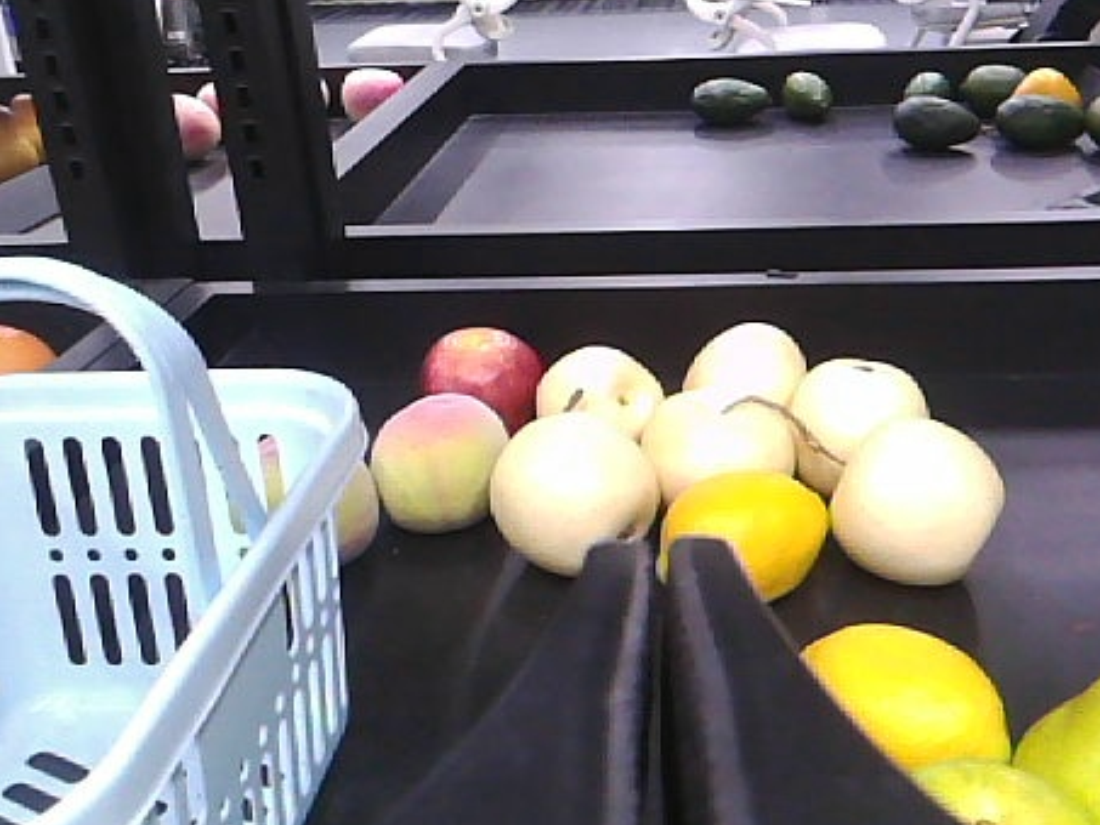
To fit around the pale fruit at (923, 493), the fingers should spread 7 cm.
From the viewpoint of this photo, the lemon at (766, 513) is 57 cm away.
